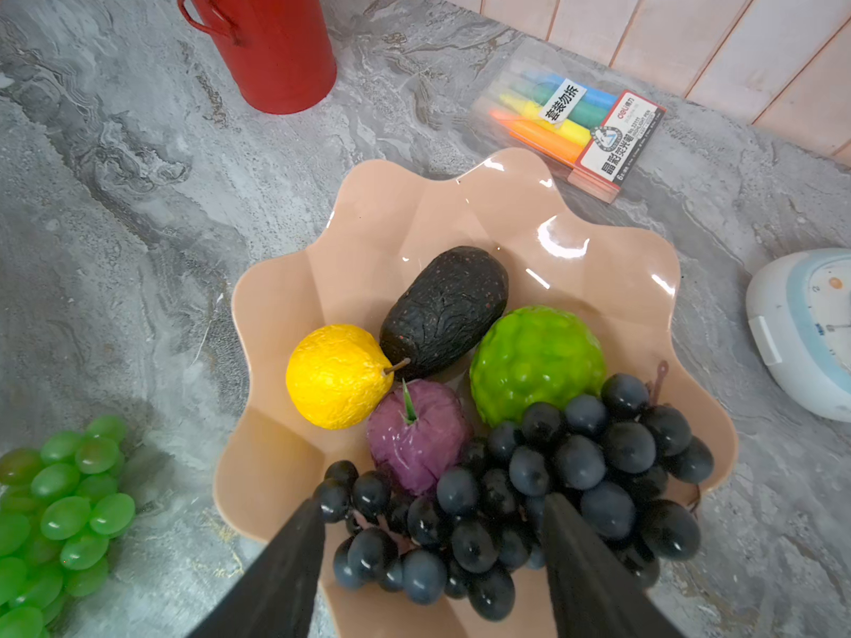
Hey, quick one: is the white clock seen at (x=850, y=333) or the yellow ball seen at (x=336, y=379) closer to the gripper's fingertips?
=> the yellow ball
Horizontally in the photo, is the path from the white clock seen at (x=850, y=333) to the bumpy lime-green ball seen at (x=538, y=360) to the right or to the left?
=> left
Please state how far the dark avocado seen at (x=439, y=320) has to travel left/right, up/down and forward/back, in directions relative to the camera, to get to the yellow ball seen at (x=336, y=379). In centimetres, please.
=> left 5.0 centimeters, down 2.6 centimeters, back 2.6 centimeters
